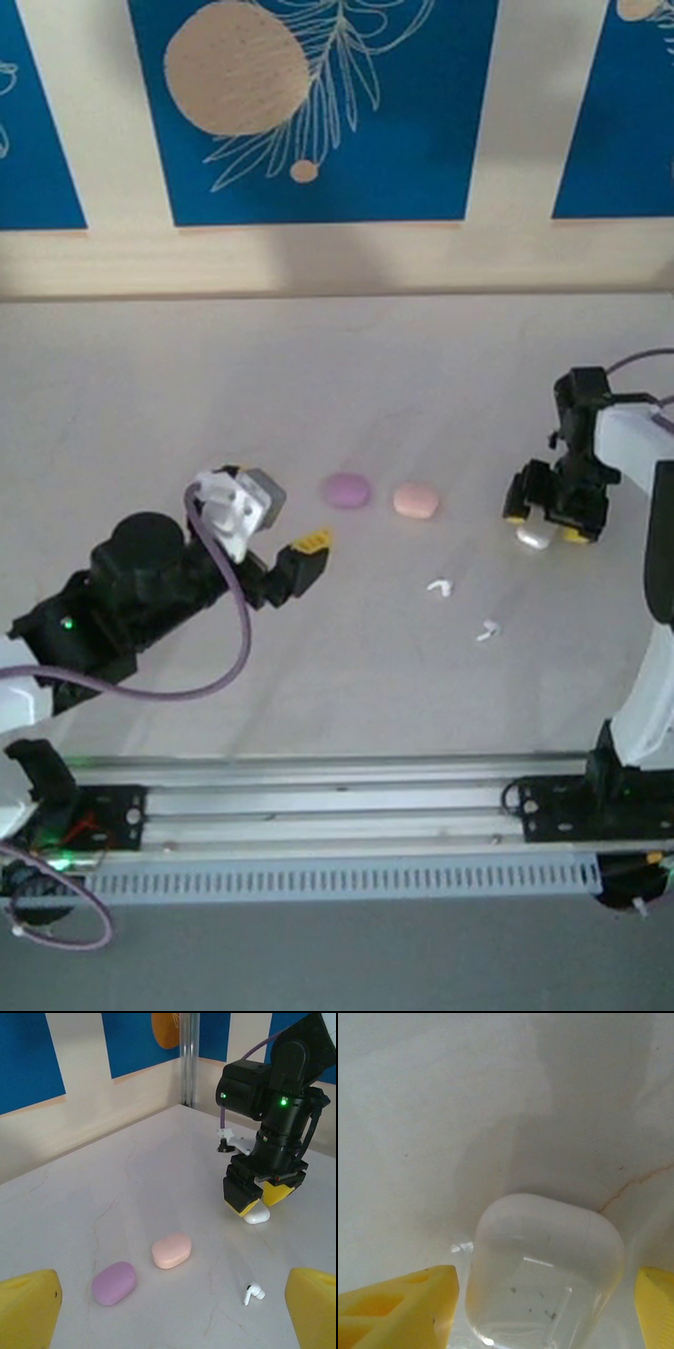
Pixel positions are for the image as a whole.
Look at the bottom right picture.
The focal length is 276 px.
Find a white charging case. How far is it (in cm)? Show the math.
Position in the image: (544, 1272)
Edge pixels: (472, 1263), (614, 1287)
Size in the image = √((614 - 472)² + (1287 - 1263)²) = 144 px
Physical size ≈ 3.9 cm
Depth = focal length × physical size / size in the image = 276 × 3.9 / 144 = 7.5 cm
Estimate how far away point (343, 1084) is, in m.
0.083
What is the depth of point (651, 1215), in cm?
8.7
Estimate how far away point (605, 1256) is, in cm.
6.7
